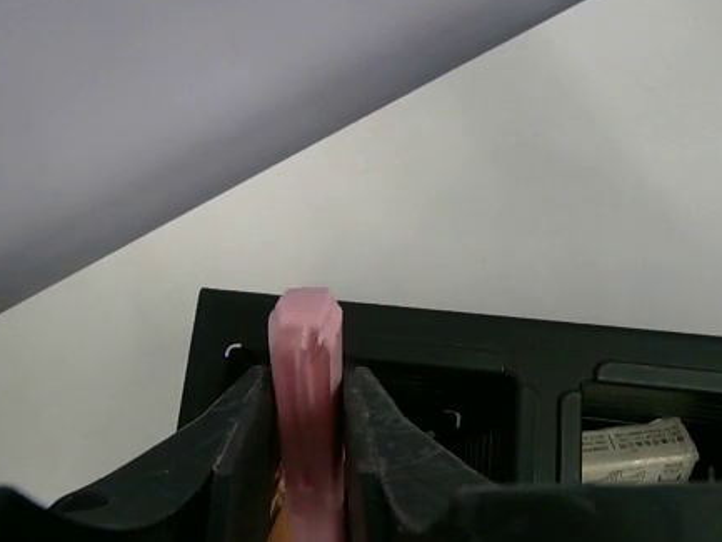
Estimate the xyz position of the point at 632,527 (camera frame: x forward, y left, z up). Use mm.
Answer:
(33, -14, -13)

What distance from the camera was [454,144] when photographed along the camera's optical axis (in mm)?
333

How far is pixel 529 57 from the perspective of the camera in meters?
0.349

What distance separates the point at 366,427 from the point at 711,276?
26.6 cm

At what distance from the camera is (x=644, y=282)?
310 millimetres

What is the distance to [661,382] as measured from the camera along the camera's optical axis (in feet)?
0.546

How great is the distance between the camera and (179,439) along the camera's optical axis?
0.317 ft

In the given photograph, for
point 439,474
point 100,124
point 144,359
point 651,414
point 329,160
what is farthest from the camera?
point 329,160

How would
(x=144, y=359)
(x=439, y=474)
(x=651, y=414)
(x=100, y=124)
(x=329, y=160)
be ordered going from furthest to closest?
(x=329, y=160) > (x=144, y=359) > (x=100, y=124) > (x=651, y=414) > (x=439, y=474)

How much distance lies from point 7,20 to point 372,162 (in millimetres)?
173

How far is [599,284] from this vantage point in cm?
30.9

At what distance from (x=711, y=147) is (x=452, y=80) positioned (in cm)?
13.2

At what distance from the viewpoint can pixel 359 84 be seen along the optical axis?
1.146ft

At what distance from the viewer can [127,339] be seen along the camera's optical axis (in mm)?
302

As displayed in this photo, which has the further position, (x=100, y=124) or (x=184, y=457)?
(x=100, y=124)

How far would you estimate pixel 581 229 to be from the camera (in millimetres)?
318

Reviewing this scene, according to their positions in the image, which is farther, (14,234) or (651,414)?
(14,234)

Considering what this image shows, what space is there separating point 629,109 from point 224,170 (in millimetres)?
211

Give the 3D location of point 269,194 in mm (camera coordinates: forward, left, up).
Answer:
(326, 46, 38)

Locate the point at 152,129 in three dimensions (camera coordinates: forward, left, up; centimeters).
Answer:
(29.2, 9.4, 6.3)

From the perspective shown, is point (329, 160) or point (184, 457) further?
point (329, 160)

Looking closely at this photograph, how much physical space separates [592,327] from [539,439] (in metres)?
0.033

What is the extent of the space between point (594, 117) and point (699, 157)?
0.054 metres
